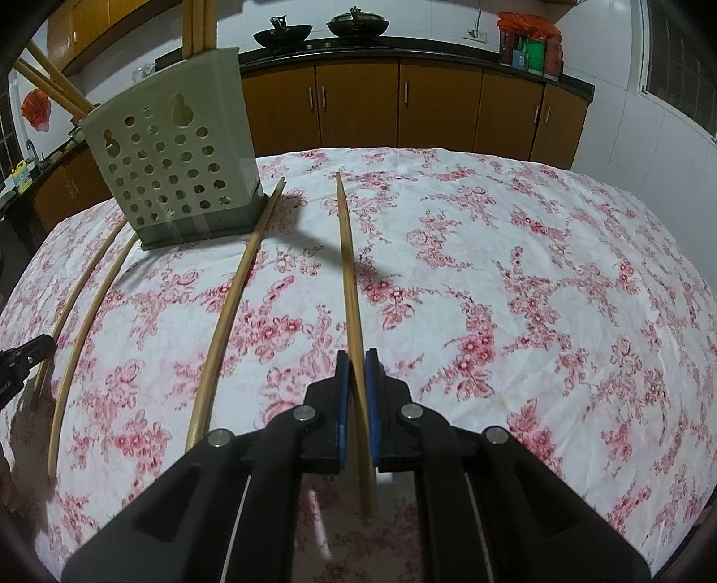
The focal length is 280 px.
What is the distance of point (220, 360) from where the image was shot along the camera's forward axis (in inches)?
5.26

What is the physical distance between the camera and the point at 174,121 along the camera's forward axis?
0.124m

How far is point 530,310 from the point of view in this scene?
14.8 cm

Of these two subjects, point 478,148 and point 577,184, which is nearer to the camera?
point 577,184

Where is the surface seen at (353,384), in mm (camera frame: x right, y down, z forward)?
(-1, 41, 120)

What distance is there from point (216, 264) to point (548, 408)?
22.9 centimetres

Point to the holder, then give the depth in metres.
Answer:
(175,175), 0.157 metres

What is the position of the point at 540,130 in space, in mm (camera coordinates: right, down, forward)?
(1027, -907, 1087)

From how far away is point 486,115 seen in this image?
1.076 metres

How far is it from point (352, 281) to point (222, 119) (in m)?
0.136

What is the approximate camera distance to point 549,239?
0.646ft

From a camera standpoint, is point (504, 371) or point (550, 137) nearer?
point (504, 371)

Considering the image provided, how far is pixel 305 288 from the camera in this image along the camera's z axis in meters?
0.165

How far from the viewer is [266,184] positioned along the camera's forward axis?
25.8cm

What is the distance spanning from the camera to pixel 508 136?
45.38 inches

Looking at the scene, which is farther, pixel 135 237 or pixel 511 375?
pixel 135 237

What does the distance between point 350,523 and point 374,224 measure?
0.191m

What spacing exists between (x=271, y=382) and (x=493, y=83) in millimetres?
1521
